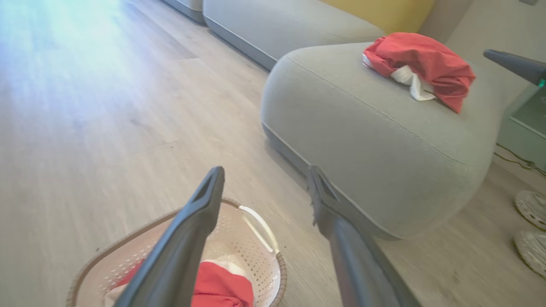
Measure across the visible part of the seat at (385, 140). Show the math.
Physical size ~ 58.7 cm
Endpoints: (260, 113), (490, 163)
Size in the image = sqrt((490 - 260)**2 + (163 - 113)**2) = 235 px
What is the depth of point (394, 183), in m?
0.433
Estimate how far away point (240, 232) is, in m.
0.451
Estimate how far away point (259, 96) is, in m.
1.047
